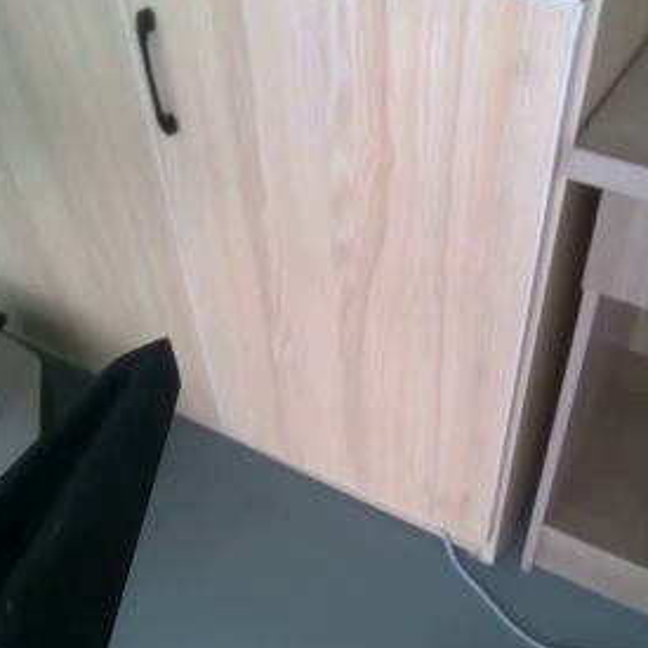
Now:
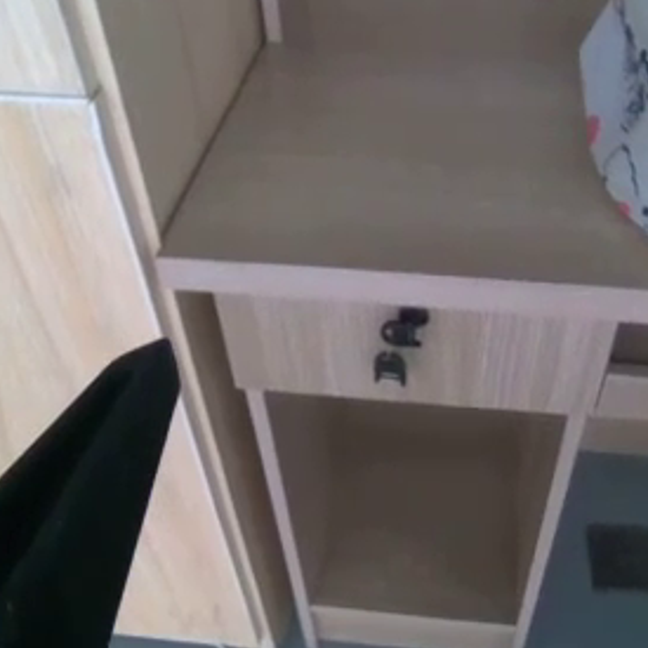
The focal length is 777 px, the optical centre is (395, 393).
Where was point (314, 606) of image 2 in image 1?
[547, 527]
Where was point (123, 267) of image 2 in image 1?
[540, 151]
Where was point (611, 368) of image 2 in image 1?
out of view
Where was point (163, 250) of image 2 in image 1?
[578, 145]
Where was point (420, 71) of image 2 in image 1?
out of view
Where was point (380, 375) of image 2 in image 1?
out of view
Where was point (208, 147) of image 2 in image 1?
[621, 76]
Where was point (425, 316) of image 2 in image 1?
out of view
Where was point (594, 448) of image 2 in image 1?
out of view
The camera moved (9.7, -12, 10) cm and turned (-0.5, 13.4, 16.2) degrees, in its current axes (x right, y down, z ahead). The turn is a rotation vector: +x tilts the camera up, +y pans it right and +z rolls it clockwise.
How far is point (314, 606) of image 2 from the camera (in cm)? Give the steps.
Same point in image 1: (547, 527)
Lens distortion: small
With the camera's turn undone = (547, 527) rotated by (0.5, -13.4, -16.2) degrees = (395, 496)
Parallax in y = 496 - 606 = -110 px
Pixels from centre = 496 - 393 = 103 px
Depth = (focal length * move down - pixels from centre * move ahead) / parallax = (777 * (-12) - 103 * 10) / (-110) = (-9324 - 1030) / (-110) = -10354 / (-110) = 94.1 cm
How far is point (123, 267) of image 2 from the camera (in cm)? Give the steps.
Same point in image 1: (540, 151)
Lens distortion: small
With the camera's turn undone = (540, 151) rotated by (0.5, -13.4, -16.2) degrees = (285, 140)
Parallax in x = 285 - 123 = 162 px
Pixels from centre = 285 - 395 = -110 px
Depth = (focal length * move right - pixels from centre * move ahead) / parallax = (777 * 9.7 - (-110) * 10) / 162 = (7536.9 - (-1100)) / 162 = 8636.9 / 162 = 53.3 cm
